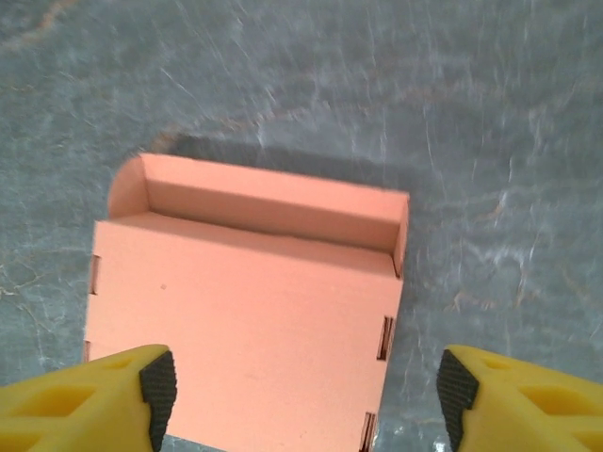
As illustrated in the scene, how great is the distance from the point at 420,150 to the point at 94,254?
0.583ft

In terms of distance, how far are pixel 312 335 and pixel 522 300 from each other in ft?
0.379

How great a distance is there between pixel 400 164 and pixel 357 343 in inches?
3.87

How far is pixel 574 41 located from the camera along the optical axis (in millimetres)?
187

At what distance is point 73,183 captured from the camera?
23.4 centimetres

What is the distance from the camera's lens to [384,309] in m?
0.160

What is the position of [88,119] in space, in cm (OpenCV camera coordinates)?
(-13.8, -6.6, 23.2)

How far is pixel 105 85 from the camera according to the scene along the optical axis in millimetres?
229

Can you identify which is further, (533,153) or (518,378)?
(533,153)

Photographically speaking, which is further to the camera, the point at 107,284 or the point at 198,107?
the point at 198,107

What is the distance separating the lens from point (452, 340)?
0.654ft

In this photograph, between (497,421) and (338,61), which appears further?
(338,61)

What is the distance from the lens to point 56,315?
238mm

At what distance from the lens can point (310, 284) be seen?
0.539 ft

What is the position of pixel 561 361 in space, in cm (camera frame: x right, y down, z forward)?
(13.4, 7.2, 19.1)

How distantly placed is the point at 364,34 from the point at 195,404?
0.213m

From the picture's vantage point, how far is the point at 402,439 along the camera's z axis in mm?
205
